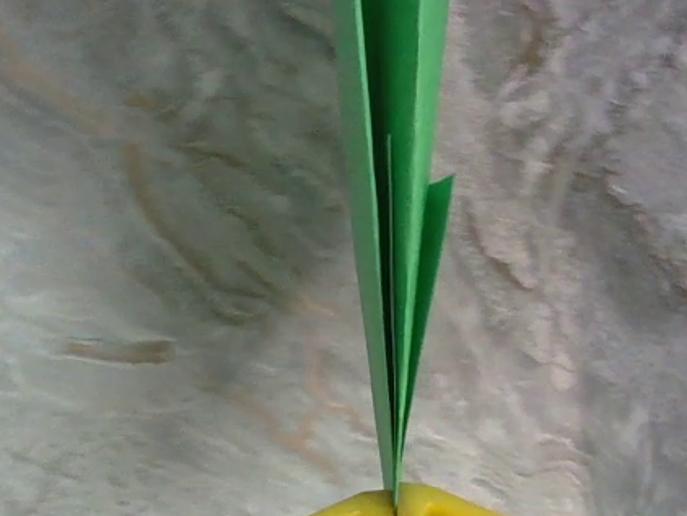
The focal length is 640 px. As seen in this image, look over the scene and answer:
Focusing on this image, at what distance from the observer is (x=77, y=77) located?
15.5cm

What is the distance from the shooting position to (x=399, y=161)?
88mm

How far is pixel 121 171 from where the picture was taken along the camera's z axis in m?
0.16

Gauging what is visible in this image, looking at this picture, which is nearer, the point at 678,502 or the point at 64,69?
the point at 64,69

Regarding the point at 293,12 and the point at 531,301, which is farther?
the point at 531,301

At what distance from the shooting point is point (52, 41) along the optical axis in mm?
153

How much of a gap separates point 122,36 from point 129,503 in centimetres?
11.3

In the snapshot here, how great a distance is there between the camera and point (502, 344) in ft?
0.69

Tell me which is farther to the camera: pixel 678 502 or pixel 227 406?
pixel 678 502

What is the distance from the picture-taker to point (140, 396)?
15.6cm

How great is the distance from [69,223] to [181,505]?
74 millimetres

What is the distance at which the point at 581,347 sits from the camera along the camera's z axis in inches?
8.99

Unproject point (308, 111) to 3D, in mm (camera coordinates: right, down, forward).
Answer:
(-10, -41, 183)

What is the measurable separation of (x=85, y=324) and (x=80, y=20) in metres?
0.07

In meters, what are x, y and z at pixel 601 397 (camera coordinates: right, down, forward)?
(0.098, 0.053, 0.232)

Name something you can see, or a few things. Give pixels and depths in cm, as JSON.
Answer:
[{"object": "bright green paper plane", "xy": [394, 134], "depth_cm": 8.9}]

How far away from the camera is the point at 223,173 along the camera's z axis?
17.0 cm

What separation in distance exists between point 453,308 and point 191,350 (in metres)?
0.08
